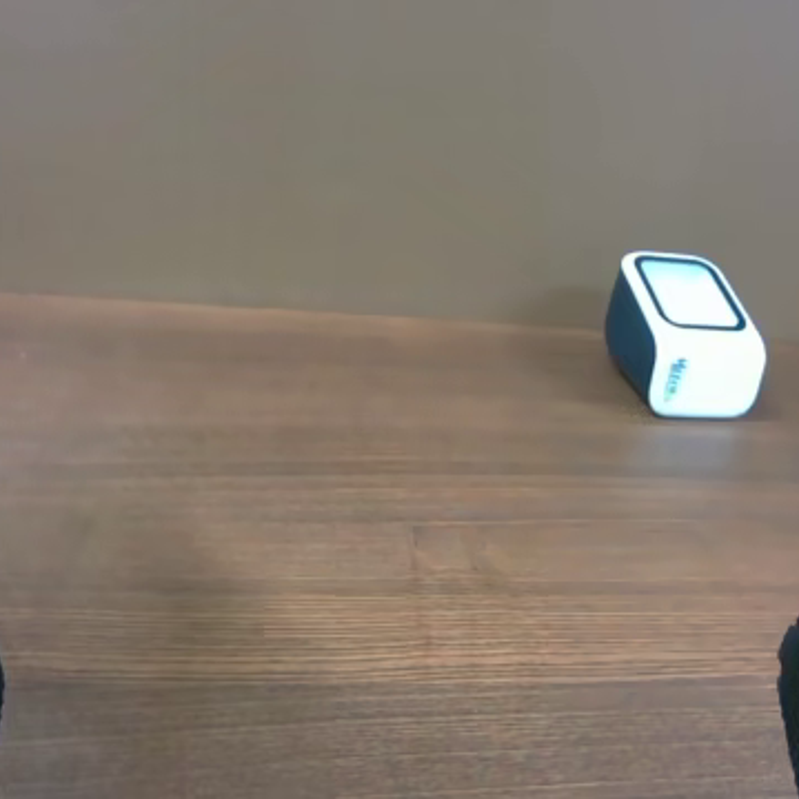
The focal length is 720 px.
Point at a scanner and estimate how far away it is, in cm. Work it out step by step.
Pixel: (686, 336)
Endpoints: (606, 331), (764, 342)
Span in the image = √((764 - 606)² + (342 - 331)²) = 158 px
Actual span ≈ 11.6 cm
Depth = focal length × actual span / span in the image = 720 × 11.6 / 158 = 52.9 cm
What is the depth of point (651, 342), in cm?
51.8
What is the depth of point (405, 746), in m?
0.276
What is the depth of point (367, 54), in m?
0.526
